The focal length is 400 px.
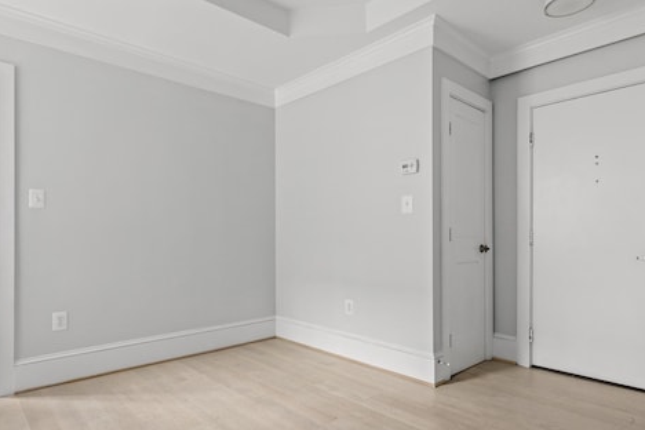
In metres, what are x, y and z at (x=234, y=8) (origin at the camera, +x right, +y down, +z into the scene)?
(-0.60, -1.38, 2.76)

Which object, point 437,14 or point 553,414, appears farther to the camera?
point 437,14

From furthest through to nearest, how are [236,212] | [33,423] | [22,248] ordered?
[236,212]
[22,248]
[33,423]

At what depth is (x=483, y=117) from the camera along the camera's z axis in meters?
3.50

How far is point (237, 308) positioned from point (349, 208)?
1.45m

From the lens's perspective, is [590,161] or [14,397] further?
[590,161]

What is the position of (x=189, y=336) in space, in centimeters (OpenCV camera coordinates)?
(-118, 108, 341)

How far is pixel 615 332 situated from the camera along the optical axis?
292 centimetres

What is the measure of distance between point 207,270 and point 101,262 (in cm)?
92

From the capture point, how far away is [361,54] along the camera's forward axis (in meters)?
3.40

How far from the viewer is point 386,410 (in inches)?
95.4

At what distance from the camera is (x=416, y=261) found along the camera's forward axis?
9.91 feet

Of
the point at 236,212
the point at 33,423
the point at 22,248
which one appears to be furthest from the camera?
the point at 236,212

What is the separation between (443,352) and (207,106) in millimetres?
2864

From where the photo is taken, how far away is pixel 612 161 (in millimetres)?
2996

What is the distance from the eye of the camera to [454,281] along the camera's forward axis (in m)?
3.10

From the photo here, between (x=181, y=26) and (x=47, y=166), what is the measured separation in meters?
1.36

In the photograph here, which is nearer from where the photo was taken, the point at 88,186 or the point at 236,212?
the point at 88,186

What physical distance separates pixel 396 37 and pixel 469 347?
8.07 ft

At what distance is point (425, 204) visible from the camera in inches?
118

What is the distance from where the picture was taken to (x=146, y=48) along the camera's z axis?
3.17 metres

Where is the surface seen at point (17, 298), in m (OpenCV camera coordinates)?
(-2.06, 0.56, 2.54)

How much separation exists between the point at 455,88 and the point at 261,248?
2.26m
